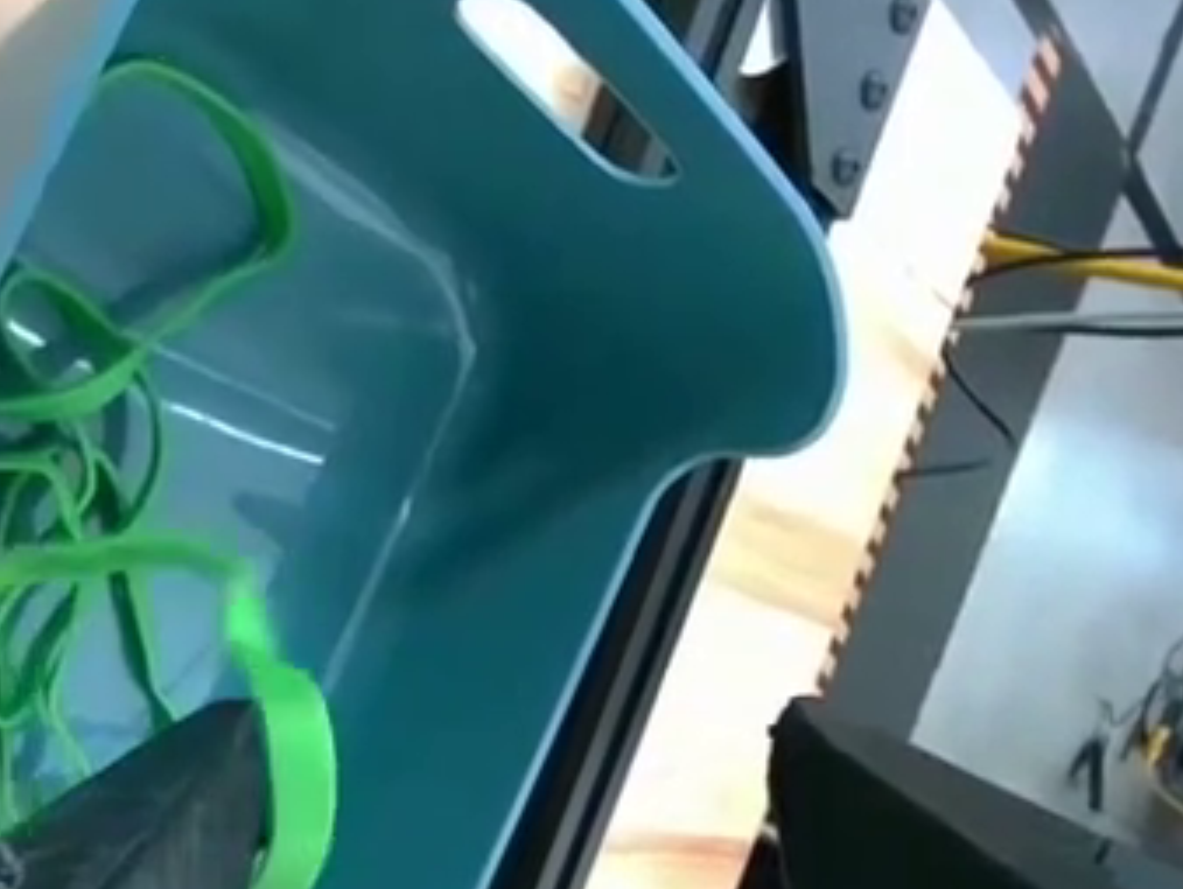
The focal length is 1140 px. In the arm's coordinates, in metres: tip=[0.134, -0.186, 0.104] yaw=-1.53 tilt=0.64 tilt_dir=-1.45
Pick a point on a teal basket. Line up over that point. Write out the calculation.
Teal basket: at (540, 327)
Spot straight below the gripper: (98, 508)
Offset right in the picture ≈ 0.093 m
Offset up in the picture ≈ 0.025 m
Picture right, in the arm's axes = (cos(yaw), sin(yaw)) = (cos(-1.53), sin(-1.53)) = (0.041, -0.999)
Picture up, in the arm's axes = (-sin(yaw), cos(yaw)) = (0.999, 0.041)
Move = offset right × picture right + offset up × picture up = 0.093 × (0.041, -0.999) + 0.025 × (0.999, 0.041) = (0.029, -0.092) m
Goal = tip + move = (0.134, -0.186) + (0.029, -0.092) = (0.163, -0.278) m
Distance to move = √(0.029² + (-0.092)²) = 0.096 m
Lined up already (within 0.02 m)? 0.096 ≥ 0.02, so no
